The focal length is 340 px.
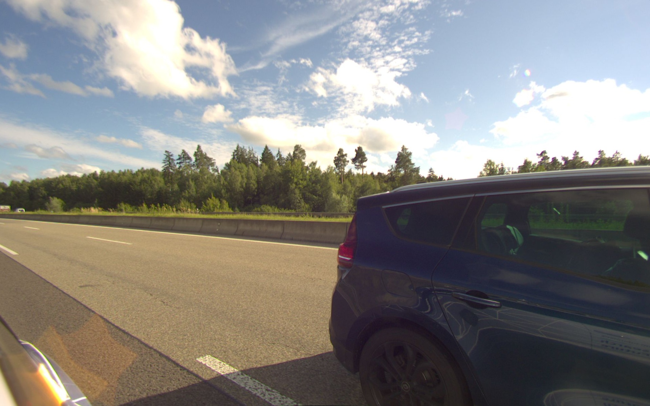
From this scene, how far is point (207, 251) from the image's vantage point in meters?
11.2

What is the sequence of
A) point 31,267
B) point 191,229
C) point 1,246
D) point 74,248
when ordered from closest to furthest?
point 31,267 < point 74,248 < point 1,246 < point 191,229

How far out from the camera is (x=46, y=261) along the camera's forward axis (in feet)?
32.1

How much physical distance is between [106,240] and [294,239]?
363 inches

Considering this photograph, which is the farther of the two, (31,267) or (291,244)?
(291,244)

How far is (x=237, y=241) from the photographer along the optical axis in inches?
571

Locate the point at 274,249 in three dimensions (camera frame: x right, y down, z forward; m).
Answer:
(-1.52, 1.56, 11.28)

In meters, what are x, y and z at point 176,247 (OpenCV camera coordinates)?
(-5.42, 1.67, 12.74)

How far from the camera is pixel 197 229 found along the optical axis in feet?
65.1

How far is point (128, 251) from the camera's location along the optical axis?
11723mm

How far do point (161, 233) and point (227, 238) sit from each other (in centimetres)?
668

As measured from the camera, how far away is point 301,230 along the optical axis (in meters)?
14.3

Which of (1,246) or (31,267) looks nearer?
(31,267)

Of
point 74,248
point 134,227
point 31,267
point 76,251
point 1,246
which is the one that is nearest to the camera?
point 31,267

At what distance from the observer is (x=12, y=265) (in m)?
9.05

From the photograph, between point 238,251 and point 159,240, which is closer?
point 238,251

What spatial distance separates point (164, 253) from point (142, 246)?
295cm

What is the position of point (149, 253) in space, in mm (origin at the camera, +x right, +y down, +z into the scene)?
(-5623, 1651, 11164)

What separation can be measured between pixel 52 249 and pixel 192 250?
234 inches

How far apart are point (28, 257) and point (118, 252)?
2.51 m

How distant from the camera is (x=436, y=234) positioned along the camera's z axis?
6.75ft

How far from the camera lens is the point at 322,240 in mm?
13295

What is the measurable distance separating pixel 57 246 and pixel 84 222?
79.7ft
